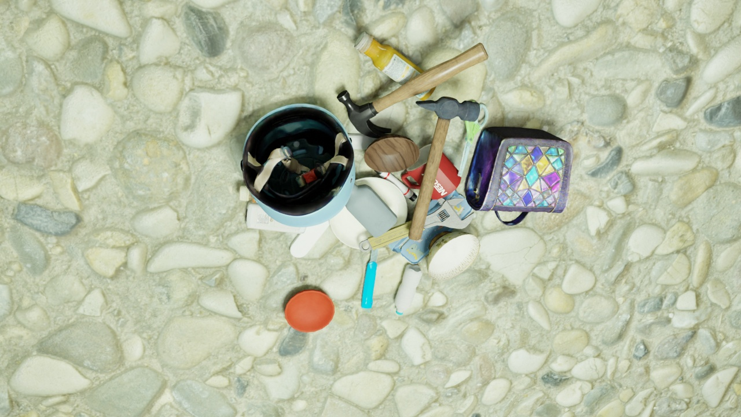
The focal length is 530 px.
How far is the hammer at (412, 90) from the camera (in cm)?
107.8
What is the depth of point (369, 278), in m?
1.312
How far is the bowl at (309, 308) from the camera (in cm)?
131.2
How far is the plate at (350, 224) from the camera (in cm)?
123.2
